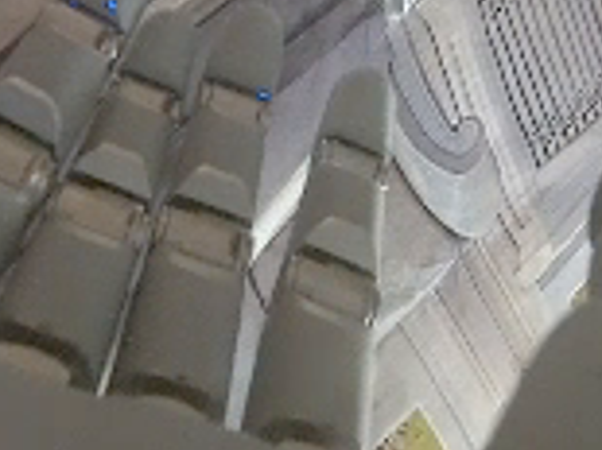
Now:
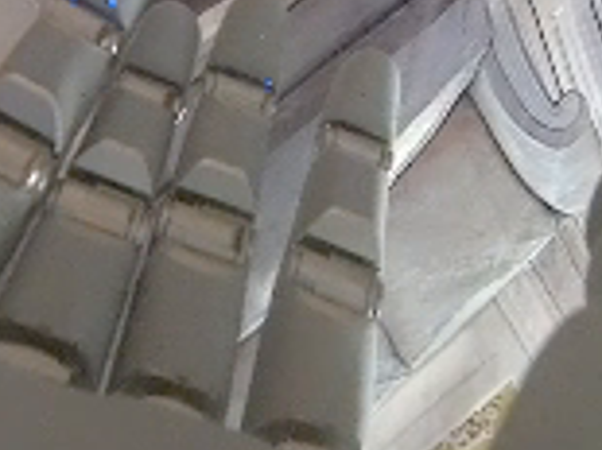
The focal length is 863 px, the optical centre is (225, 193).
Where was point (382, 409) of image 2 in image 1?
hidden
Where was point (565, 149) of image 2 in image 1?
[464, 174]
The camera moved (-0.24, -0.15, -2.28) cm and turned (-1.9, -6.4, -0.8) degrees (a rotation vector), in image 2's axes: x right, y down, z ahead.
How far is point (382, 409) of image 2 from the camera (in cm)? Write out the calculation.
Same point in image 1: hidden, so can't triangulate
Depth by eye ≈ 76.0 cm
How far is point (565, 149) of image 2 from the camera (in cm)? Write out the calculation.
Same point in image 1: (464, 174)
Lens distortion: small
With the camera's turn undone = (464, 174) rotated by (1.9, 6.4, 0.8) degrees = (572, 148)
Disparity in x = 572 − 565 = 7 px, too small to triangulate
Depth by eye ≈ 78.1 cm
